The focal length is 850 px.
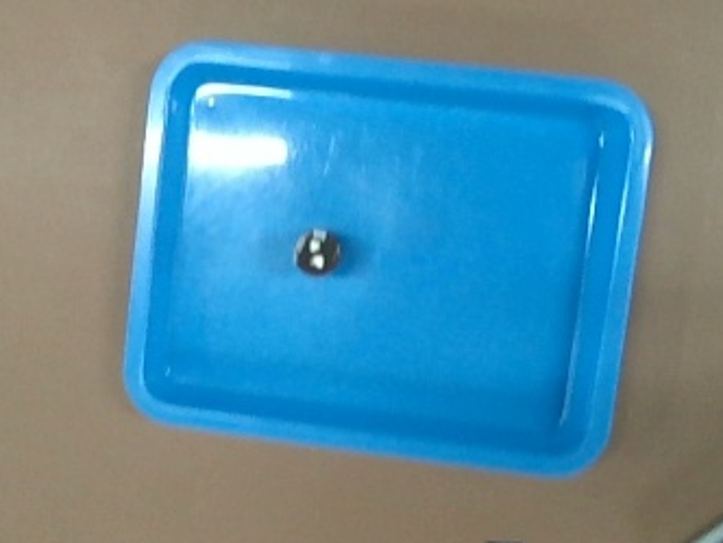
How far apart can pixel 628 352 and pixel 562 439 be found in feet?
0.251

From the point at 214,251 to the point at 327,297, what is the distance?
8.7 cm

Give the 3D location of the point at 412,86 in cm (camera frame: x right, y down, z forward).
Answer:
(3.3, -12.3, 56.4)

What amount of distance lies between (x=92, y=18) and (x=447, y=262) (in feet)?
0.997

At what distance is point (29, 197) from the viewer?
59.3 cm

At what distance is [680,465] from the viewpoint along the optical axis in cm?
60.8

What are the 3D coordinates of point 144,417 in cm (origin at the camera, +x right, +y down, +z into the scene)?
(-15.9, 10.7, 60.6)

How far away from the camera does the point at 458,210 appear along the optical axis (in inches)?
23.33

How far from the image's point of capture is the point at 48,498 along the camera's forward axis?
610 mm

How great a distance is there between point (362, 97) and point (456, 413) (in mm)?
230

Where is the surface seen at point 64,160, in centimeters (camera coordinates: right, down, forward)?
(-21.4, -8.0, 59.0)

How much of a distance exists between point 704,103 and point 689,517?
0.287 meters

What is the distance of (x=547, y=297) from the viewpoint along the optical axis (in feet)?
1.960

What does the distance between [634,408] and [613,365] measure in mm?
52

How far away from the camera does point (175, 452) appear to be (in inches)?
23.93

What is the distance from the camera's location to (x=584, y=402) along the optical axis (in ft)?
1.908

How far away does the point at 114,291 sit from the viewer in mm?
598

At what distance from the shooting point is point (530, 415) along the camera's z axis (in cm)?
60.3
